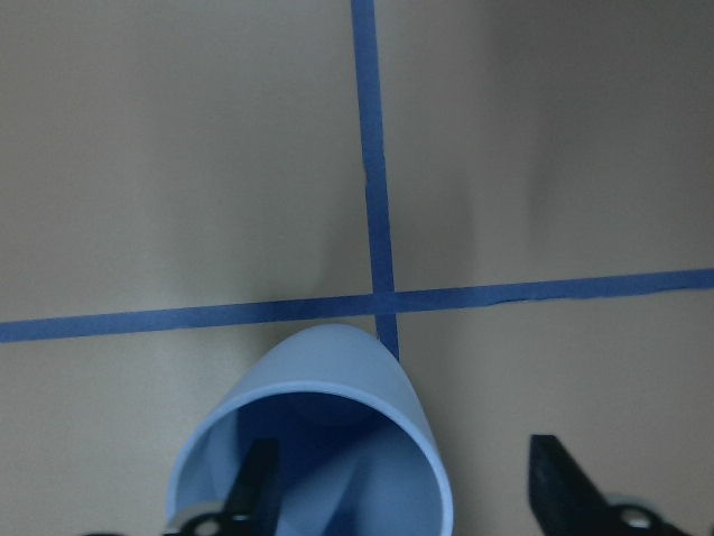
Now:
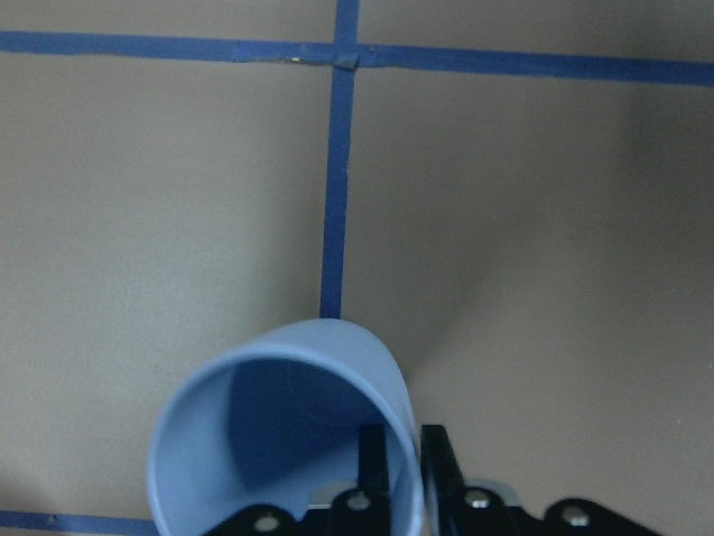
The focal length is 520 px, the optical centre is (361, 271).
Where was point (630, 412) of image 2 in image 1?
out of view
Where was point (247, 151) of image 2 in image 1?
out of view
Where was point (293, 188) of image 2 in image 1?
out of view
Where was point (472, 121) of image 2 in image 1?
out of view
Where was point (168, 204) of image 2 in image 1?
out of view
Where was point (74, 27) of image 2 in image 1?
[646, 268]
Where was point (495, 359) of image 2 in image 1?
out of view
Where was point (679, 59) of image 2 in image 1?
out of view
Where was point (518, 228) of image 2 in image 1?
out of view
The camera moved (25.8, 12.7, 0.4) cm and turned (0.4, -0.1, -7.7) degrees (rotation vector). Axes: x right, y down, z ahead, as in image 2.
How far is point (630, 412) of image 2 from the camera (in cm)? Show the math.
Match in image 1: out of view, so can't triangulate
Depth ≈ 25.0 cm
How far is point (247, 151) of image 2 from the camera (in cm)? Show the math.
Match in image 1: out of view, so can't triangulate
Depth ≈ 23.8 cm
